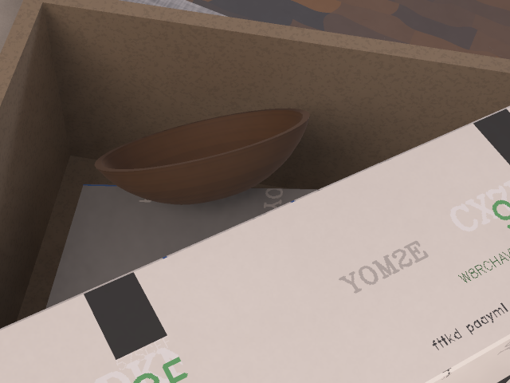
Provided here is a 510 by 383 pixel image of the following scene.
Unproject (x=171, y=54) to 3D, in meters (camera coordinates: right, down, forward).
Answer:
(-0.040, -0.066, 0.373)

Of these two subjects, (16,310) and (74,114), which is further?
(74,114)

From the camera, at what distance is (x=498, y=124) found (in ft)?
0.699

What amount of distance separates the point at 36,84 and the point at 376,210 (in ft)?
0.735

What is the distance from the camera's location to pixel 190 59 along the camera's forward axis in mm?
374

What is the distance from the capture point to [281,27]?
0.360 meters

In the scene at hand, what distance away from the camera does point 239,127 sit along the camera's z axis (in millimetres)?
380

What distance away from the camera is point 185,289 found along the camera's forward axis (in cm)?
17.6

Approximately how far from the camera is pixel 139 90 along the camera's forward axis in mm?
397

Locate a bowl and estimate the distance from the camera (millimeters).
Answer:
[202, 144], 381 millimeters

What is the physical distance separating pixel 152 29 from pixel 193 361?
227mm

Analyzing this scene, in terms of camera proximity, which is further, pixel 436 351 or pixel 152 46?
pixel 152 46

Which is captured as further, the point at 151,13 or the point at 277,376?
the point at 151,13

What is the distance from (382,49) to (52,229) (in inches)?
7.92

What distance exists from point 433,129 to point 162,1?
23.2 cm

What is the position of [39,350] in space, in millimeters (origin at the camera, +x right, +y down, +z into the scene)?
(-46, 34, 165)

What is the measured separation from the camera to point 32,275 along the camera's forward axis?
0.406 m

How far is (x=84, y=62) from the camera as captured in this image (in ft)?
1.264
